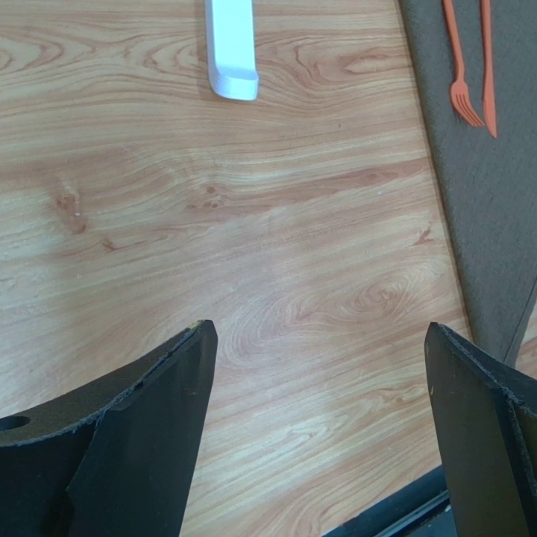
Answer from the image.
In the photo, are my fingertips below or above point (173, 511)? above
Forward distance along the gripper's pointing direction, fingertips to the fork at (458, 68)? roughly 36.0 centimeters
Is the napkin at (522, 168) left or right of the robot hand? right
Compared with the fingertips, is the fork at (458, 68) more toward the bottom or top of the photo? top
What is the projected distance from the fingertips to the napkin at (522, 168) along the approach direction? roughly 32.3 centimeters
